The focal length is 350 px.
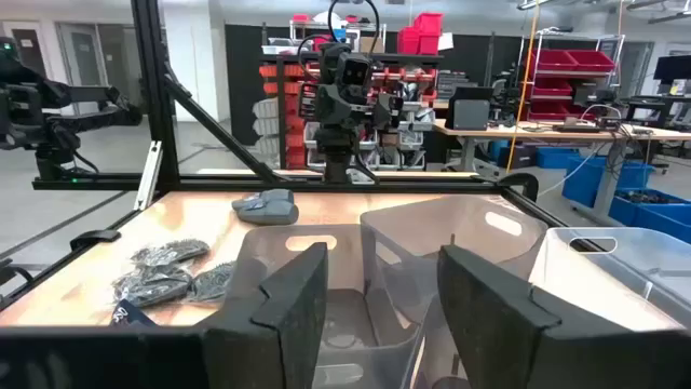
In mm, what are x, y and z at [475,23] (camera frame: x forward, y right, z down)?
(3882, 1444, -1942)

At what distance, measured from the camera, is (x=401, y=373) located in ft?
0.732

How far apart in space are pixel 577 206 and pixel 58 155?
3470 mm

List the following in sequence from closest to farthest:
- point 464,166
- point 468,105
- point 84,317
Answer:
point 84,317, point 468,105, point 464,166

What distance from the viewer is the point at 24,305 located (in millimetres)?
372

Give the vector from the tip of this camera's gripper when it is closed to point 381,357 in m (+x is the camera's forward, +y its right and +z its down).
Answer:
(0.104, 0.011, 0.079)

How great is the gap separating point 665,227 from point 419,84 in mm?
1969

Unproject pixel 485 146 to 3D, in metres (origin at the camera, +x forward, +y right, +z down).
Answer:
(3.783, 1.505, -0.553)

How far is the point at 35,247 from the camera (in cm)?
236.8

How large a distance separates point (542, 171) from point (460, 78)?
1.347 metres

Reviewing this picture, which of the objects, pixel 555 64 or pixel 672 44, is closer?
pixel 555 64

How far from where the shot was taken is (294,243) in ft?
1.320

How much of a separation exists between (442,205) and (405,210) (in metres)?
0.069

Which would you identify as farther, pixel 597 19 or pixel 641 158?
pixel 597 19

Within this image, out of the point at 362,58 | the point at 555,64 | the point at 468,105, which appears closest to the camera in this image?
the point at 362,58

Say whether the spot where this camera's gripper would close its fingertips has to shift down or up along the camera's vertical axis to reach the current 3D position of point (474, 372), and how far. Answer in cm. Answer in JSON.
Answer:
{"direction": "down", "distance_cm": 2.2}

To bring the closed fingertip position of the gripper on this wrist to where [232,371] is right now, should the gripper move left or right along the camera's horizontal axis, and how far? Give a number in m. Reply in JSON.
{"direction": "left", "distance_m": 0.024}

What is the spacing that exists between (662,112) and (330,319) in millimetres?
3422

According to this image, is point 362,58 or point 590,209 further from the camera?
point 590,209

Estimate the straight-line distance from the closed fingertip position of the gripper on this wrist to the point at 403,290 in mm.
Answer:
259

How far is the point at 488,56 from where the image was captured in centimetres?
389.4

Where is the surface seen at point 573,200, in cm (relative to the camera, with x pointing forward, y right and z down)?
(310.2, 203.0, 2.5)

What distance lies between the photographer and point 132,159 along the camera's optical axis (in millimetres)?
3055

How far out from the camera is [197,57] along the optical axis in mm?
3969

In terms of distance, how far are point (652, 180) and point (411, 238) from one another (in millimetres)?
4080

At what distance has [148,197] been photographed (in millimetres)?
666

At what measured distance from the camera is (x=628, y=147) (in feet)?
9.033
